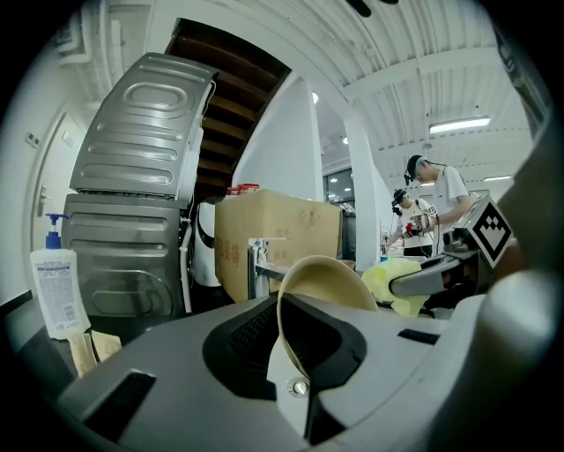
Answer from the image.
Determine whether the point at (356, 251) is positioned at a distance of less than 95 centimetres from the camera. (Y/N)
N
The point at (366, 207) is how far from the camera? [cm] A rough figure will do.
roughly 136 centimetres
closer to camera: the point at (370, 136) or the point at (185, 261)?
the point at (185, 261)
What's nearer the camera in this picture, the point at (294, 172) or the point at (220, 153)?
the point at (294, 172)
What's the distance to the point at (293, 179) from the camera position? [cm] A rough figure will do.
roughly 108 centimetres
